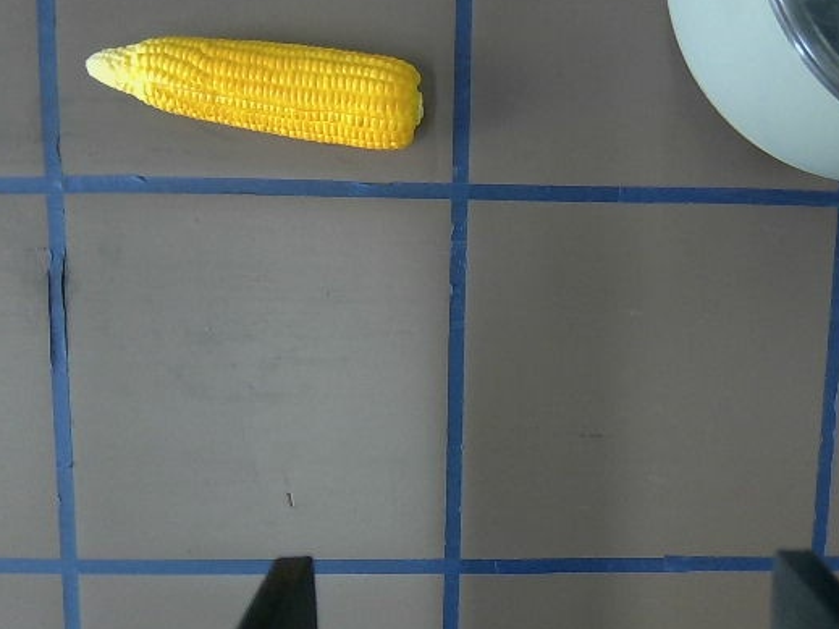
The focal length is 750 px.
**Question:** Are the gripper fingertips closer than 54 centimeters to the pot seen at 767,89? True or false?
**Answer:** true

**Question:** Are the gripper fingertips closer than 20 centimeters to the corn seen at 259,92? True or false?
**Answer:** false

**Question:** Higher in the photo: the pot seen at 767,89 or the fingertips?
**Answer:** the pot seen at 767,89

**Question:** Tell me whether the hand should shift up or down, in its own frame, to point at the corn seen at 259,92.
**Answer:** up

